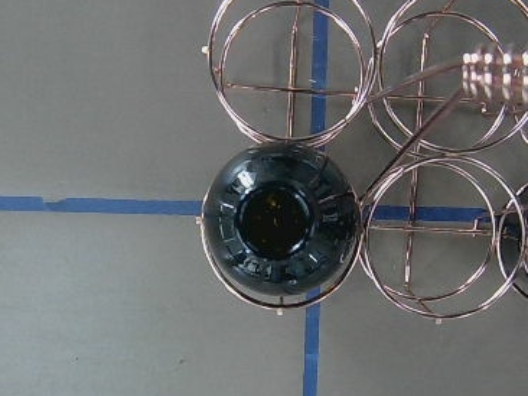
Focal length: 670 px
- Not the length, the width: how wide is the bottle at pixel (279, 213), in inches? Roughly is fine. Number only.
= 3
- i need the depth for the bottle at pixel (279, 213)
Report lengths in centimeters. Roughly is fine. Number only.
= 21
